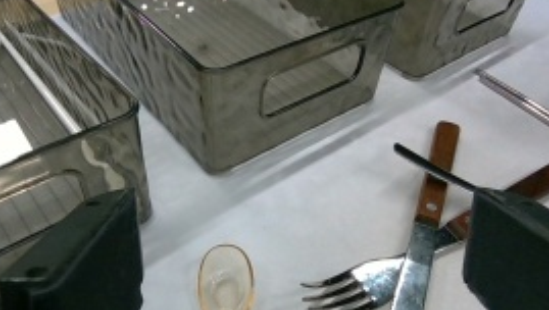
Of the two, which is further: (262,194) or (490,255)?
(262,194)

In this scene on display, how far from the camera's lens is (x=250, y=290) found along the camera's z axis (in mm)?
216

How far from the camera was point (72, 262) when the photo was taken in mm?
66

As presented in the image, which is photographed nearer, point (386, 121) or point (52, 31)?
point (52, 31)

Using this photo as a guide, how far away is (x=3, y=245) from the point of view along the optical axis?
0.731 ft

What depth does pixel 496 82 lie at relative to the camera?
1.212ft

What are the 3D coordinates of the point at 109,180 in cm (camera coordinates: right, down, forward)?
(-7.7, 1.2, 20.4)

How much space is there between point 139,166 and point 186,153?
0.071 metres

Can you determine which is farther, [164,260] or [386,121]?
[386,121]

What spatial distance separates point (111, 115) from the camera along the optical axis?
0.230 meters

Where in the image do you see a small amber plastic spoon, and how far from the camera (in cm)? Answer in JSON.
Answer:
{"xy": [225, 294], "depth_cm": 21.3}

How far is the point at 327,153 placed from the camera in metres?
0.294

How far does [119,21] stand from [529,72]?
0.336 metres

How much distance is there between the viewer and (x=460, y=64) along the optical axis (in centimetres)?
38.8

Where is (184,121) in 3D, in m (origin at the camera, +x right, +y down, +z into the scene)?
(-0.054, -0.020, 0.265)

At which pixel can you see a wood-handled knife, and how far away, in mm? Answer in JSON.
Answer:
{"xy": [415, 274], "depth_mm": 223}

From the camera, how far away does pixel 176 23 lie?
40.1 centimetres

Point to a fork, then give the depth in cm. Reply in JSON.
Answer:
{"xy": [347, 282], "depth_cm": 22.3}

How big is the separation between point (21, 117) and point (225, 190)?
152 mm

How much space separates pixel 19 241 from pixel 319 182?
16.5 cm
